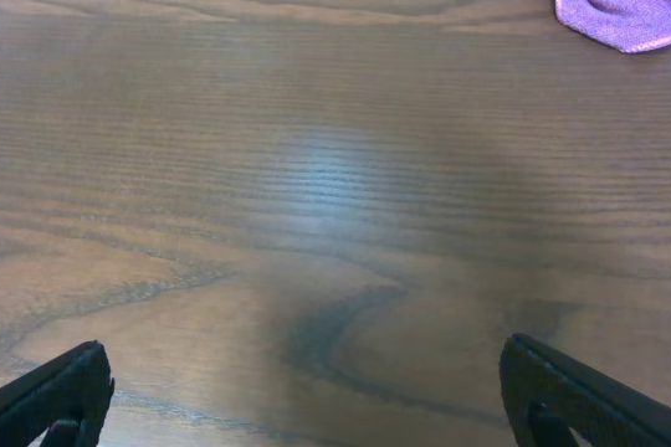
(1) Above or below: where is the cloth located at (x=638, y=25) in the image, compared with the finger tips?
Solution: above
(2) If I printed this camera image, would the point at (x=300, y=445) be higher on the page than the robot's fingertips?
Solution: no
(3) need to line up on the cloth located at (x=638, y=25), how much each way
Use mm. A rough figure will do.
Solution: right: 201, then up: 79
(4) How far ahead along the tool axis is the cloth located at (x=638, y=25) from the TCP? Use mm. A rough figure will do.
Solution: 193
